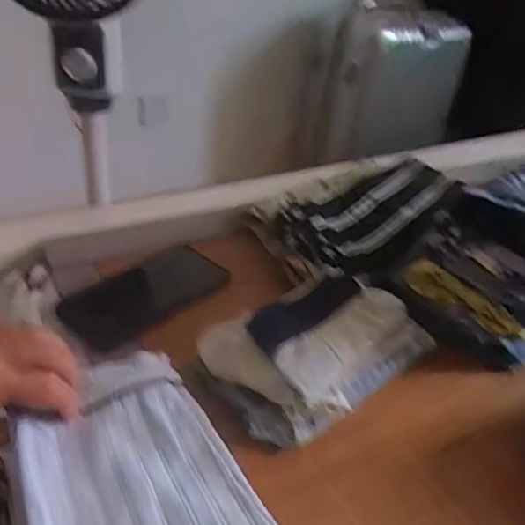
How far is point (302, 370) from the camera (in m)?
0.461
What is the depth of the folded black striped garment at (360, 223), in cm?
66.3
